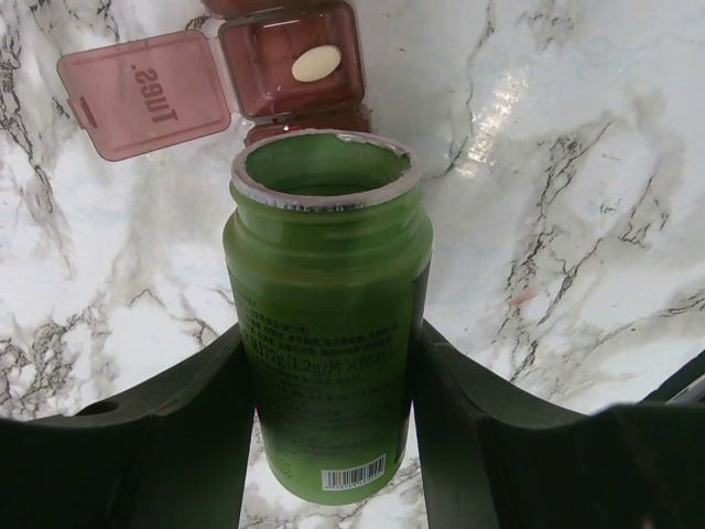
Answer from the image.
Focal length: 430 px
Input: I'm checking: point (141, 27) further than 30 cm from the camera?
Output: No
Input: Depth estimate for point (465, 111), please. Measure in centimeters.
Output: 14.4
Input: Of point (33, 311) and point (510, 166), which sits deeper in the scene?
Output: point (33, 311)
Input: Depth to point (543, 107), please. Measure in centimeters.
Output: 14.1
